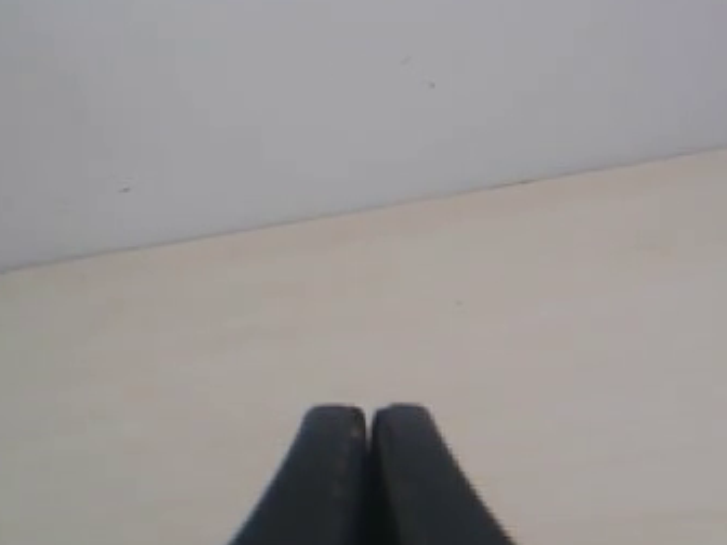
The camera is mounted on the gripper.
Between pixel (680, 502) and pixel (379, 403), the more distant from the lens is pixel (379, 403).
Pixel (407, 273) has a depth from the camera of 59.2 centimetres.
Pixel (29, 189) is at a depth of 63.9 centimetres.
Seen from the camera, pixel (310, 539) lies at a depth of 8.9 centimetres.
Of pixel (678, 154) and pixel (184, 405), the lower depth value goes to pixel (184, 405).
